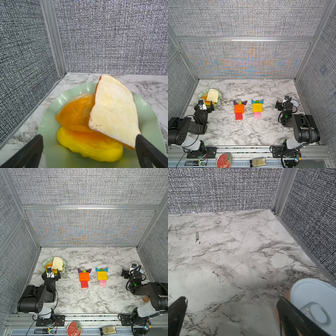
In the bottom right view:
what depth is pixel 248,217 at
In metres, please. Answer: 0.380
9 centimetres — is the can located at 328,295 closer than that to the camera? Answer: no
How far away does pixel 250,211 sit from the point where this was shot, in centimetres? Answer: 39.0
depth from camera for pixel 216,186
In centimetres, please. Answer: 30.9
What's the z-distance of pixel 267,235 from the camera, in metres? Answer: 0.307
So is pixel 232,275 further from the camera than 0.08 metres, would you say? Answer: yes
